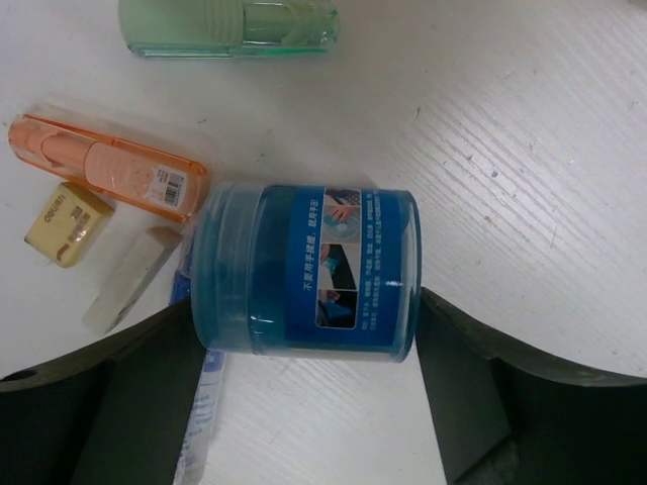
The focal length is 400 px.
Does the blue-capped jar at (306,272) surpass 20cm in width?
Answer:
No
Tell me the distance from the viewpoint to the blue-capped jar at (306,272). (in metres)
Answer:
About 0.122m
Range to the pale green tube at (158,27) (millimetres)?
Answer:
About 154mm
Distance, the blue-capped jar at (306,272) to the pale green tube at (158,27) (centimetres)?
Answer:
About 11.5cm
